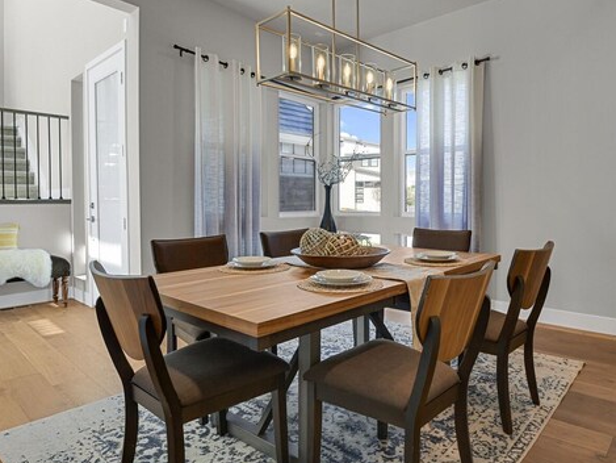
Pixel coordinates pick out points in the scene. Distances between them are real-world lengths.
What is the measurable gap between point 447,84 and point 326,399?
11.1ft

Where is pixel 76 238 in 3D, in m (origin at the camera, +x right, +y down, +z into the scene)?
(-2.58, 0.07, 5.14)

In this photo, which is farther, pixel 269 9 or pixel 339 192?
pixel 339 192

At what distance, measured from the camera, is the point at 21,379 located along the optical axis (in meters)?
2.82

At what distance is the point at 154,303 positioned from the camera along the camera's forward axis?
1.38 meters

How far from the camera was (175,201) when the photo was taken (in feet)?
12.8

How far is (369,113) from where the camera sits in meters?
5.05

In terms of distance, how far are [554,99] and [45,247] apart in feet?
17.8

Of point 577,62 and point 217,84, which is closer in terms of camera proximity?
point 577,62

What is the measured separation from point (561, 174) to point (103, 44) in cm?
446

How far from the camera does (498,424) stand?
2026mm

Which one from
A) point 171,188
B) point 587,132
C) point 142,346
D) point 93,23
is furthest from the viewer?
point 93,23

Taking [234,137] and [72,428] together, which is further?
[234,137]

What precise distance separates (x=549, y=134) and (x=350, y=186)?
2.38 meters

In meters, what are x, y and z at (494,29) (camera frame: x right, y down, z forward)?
(1.70, -1.84, 3.75)

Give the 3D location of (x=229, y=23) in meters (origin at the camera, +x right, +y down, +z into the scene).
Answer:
(-0.76, -2.03, 4.22)

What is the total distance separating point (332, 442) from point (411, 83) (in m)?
3.64

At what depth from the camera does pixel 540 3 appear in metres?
3.46

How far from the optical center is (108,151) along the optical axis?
4.28m

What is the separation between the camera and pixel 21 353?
3307mm

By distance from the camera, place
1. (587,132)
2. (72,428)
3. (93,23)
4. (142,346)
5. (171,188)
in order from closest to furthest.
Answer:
(142,346), (72,428), (587,132), (171,188), (93,23)

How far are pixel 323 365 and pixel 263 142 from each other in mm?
3431

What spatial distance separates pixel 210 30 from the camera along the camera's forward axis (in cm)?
408
